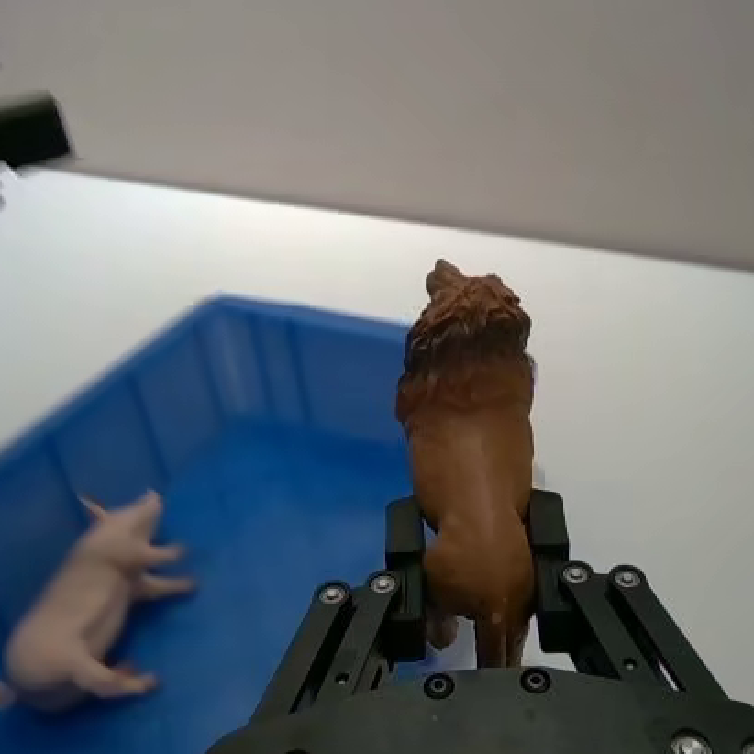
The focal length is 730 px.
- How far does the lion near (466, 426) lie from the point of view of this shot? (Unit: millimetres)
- 164 millimetres
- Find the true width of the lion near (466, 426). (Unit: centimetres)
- 2.8 centimetres
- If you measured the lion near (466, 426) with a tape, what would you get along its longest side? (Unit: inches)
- 3.0 inches
